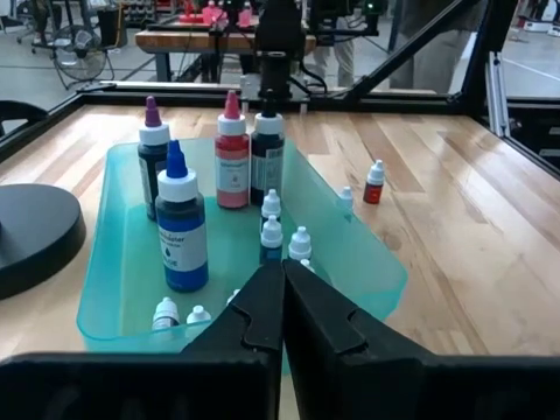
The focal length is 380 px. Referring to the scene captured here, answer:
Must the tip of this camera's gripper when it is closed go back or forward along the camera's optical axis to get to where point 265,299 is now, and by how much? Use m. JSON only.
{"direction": "back", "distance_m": 0.032}

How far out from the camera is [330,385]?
0.06 metres

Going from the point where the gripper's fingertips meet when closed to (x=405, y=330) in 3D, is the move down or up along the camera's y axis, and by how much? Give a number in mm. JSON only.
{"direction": "down", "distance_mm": 66}

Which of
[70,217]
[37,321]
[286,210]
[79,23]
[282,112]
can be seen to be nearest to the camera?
[37,321]

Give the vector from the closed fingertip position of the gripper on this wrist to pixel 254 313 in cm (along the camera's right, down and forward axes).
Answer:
(-0.7, -0.1, -3.8)

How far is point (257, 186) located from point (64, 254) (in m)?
0.19

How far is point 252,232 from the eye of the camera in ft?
1.21

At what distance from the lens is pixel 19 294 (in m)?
0.28

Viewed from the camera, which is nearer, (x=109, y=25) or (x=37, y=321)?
(x=37, y=321)

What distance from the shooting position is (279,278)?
9.0 cm

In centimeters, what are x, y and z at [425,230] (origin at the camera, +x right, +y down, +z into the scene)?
(14.4, 2.1, 38.9)

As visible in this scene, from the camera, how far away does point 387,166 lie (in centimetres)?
51.9

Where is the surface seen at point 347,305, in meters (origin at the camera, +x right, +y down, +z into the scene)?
(0.013, 0.019, 0.077)

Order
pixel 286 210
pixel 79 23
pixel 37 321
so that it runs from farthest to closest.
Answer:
pixel 79 23 > pixel 286 210 > pixel 37 321

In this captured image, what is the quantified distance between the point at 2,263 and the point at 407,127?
0.60 meters

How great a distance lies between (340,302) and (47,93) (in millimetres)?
3654

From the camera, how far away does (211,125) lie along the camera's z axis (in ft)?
2.06

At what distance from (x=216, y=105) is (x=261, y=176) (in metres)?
0.39

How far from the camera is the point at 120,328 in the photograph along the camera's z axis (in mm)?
258

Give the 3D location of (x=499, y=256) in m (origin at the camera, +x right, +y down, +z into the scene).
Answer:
(0.201, 0.042, 0.359)

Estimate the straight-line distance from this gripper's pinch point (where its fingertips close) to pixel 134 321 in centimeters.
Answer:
19.7

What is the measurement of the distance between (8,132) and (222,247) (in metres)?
0.40

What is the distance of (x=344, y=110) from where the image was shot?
0.72 m

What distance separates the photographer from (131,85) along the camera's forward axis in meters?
0.75

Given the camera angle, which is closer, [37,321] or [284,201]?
[37,321]

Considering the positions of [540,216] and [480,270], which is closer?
[480,270]

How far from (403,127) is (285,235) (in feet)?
1.28
